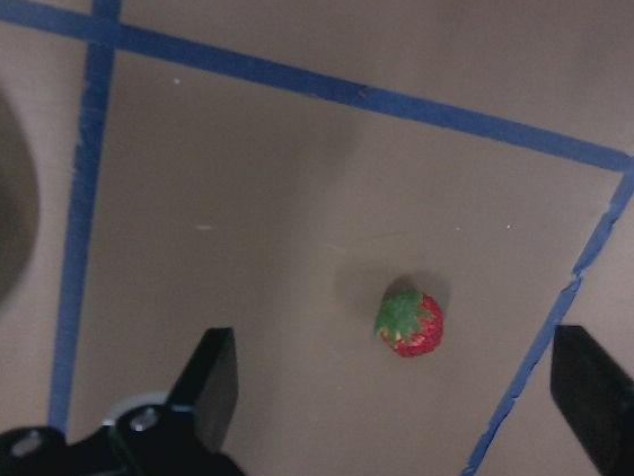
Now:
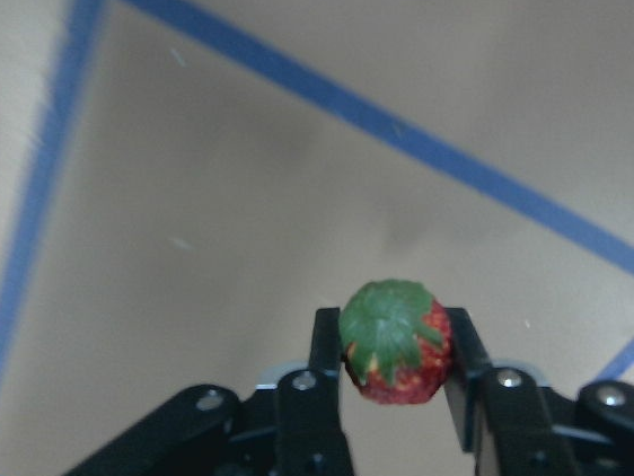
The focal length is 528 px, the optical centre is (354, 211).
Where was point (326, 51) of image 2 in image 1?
[290, 46]
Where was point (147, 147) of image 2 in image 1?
[170, 158]
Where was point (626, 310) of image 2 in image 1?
[589, 195]
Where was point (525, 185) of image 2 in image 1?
[475, 112]
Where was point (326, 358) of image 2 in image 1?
on the gripper
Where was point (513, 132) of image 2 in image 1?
[454, 72]
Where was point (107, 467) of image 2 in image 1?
on the gripper
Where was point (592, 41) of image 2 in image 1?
out of view
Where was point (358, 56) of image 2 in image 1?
[315, 44]
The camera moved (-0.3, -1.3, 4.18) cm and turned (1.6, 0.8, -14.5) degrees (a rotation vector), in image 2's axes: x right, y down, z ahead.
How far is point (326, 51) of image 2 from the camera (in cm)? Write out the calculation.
Match in image 1: (290, 46)
Lens distortion: small
Corrected for the turn = (290, 46) rotated by (-1.6, -0.8, 14.5) degrees = (324, 50)
Parallax in x = 324 − 326 = -2 px, too small to triangulate
Depth by eye ≈ 16.1 cm
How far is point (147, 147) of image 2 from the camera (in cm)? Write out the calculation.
Match in image 1: (170, 158)
Lens distortion: small
Corrected for the turn = (170, 158) rotated by (-1.6, -0.8, 14.5) degrees = (180, 127)
Parallax in x = 180 − 147 = 33 px
Pixels from centre = 180 − 354 = -174 px
Depth = (focal length × move right − pixels from centre × move ahead) ÷ parallax = (528 × (-0.3) − (-174) × 4.18) ÷ 33 = (-158.4 − (-727.32)) ÷ 33 = 568.92 ÷ 33 = 17.2 cm
